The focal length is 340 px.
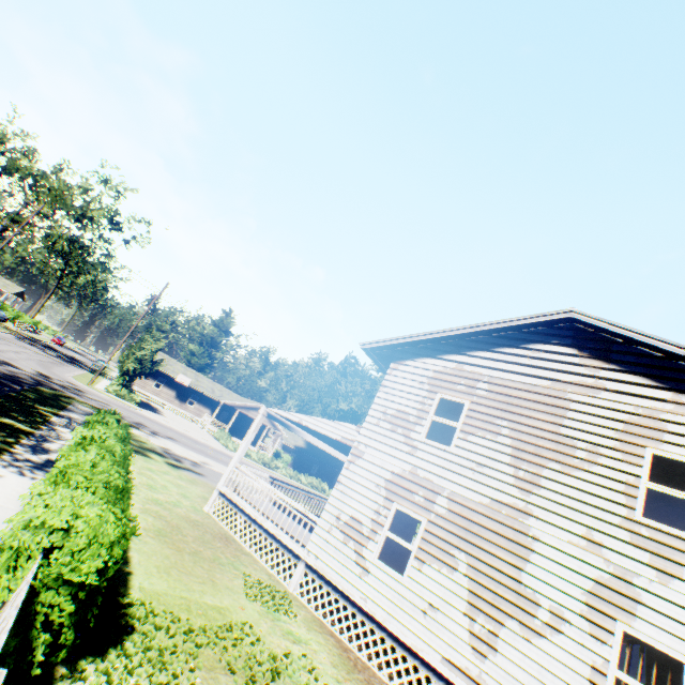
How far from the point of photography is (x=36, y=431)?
38.6ft

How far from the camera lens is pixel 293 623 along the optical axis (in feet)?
26.9

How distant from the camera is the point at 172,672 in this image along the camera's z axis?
4.96 m

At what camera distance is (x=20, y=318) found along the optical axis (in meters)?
60.9

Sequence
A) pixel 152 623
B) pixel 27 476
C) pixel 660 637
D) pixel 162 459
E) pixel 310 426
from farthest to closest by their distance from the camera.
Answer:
pixel 162 459 → pixel 310 426 → pixel 27 476 → pixel 660 637 → pixel 152 623

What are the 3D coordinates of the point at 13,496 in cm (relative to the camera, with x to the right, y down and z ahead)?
(-690, 322, 718)

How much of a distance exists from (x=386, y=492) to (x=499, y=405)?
13.5ft

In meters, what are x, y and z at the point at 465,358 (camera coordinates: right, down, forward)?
(3.95, 0.50, 11.04)

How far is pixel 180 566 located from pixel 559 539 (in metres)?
8.66

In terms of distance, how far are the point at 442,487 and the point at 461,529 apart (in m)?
1.08

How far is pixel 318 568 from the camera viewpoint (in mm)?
9734

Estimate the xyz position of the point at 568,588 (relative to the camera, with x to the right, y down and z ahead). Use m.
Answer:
(4.66, 5.06, 7.05)

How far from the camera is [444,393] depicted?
35.3ft

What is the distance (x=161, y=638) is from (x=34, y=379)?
22.4 meters

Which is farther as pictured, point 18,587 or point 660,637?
point 660,637

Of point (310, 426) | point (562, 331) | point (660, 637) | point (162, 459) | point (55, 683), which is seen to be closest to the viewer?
point (55, 683)

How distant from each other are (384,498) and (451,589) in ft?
8.69

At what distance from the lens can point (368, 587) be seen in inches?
352

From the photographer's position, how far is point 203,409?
49.6 metres

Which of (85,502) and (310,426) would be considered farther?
(310,426)

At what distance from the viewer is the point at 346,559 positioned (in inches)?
378

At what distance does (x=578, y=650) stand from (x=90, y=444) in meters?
10.2
